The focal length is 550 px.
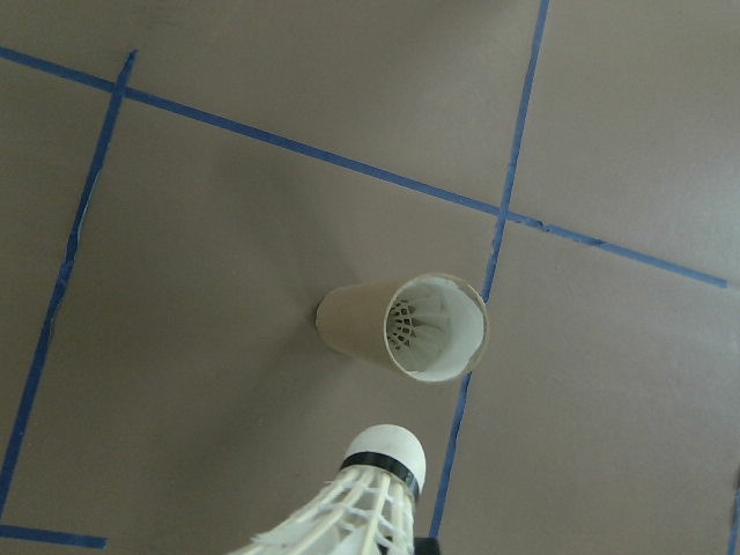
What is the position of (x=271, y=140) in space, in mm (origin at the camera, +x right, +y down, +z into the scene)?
(-94, -141, 522)

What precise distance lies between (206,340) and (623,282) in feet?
1.497

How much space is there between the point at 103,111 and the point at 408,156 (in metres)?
0.287

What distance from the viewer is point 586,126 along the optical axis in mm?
613

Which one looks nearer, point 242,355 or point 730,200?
point 242,355

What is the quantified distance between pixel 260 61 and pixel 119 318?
0.898ft

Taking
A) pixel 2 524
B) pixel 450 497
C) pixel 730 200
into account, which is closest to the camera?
pixel 2 524

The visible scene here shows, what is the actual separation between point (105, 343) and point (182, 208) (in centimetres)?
13.7

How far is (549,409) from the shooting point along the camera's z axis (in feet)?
1.916

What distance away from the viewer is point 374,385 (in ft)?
1.757

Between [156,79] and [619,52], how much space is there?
20.03 inches

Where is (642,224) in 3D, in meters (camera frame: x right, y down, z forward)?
(0.315, -0.072, 0.626)

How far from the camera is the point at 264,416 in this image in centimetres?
50.7

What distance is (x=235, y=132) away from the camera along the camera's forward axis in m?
0.513

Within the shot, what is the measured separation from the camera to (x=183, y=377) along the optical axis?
490 mm

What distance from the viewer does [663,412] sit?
2.038 ft

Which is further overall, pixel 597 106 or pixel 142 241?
pixel 597 106

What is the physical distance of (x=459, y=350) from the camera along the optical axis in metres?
0.355

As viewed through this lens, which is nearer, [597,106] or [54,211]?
[54,211]

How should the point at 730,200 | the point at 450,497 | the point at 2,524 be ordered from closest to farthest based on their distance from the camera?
the point at 2,524, the point at 450,497, the point at 730,200

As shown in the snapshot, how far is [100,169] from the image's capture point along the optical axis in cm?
48.1

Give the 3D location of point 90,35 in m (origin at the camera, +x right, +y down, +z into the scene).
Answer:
(-0.248, -0.225, 0.484)

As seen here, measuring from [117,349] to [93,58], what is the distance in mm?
260
